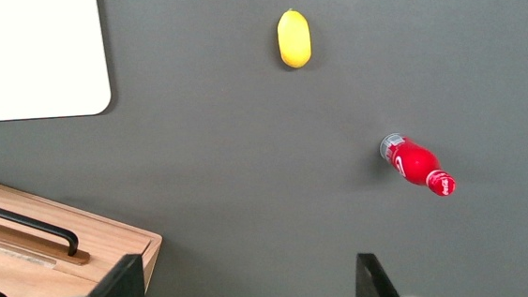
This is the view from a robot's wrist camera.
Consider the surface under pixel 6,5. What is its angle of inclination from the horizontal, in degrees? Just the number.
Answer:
0
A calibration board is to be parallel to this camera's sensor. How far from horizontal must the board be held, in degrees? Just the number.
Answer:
14
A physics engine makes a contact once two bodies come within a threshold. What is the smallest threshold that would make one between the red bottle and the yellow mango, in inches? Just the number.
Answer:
7.1
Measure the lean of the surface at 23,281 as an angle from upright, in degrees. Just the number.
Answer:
2
